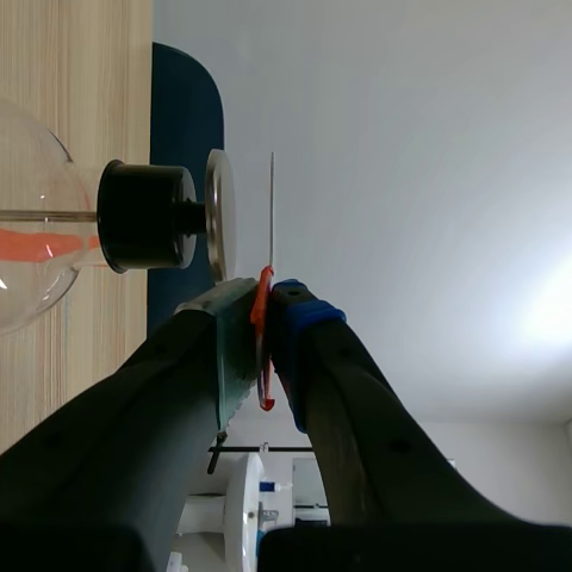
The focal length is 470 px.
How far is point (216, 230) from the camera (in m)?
0.150
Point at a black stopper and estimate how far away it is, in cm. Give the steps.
Position in the image: (150, 217)
Opposite edges: (147, 166), (154, 267)
Apparent size = sqrt((154 - 147)^2 + (267 - 166)^2) = 101 px
Actual size ≈ 3.5 cm
Depth = focal length * actual size / apparent size = 470 * 3.5 / 101 = 16.3 cm
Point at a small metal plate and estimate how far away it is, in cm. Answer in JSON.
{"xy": [219, 178], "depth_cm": 15.3}
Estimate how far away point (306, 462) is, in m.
2.675
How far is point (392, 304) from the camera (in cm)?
176.4
